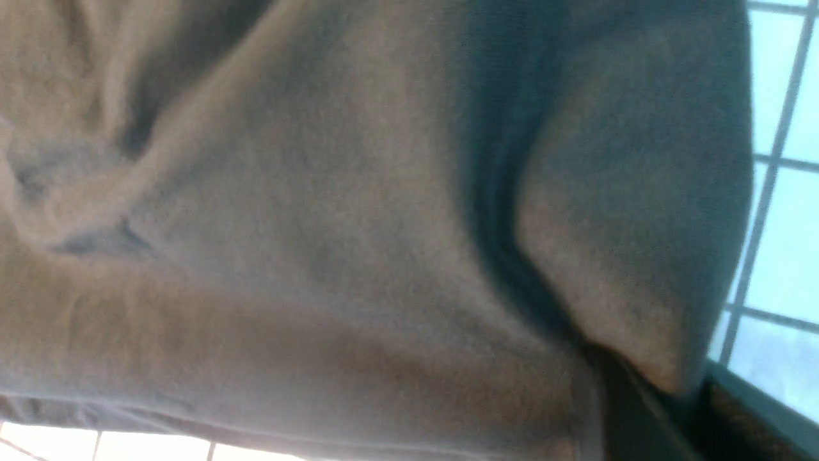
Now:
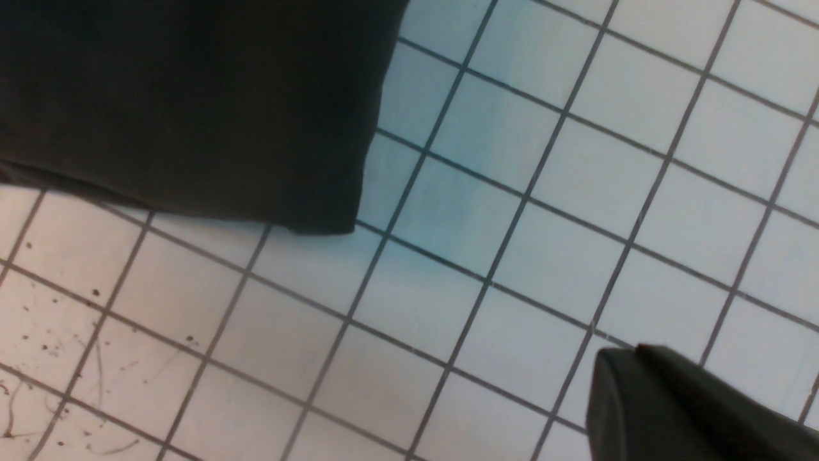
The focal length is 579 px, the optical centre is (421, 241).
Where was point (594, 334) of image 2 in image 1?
out of view
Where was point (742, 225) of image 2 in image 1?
out of view
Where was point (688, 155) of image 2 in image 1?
out of view
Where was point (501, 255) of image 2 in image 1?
out of view
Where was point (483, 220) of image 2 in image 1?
out of view
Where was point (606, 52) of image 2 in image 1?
out of view
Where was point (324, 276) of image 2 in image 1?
out of view
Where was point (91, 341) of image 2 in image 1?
out of view
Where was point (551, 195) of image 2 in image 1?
out of view
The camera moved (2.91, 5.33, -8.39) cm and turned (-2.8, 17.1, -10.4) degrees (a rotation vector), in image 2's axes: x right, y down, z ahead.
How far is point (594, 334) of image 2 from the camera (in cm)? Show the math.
Match in image 1: out of view, so can't triangulate
Depth by eye: about 24.3 cm
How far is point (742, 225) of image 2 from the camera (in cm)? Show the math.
Match in image 1: out of view, so can't triangulate
Depth by eye: about 24.3 cm
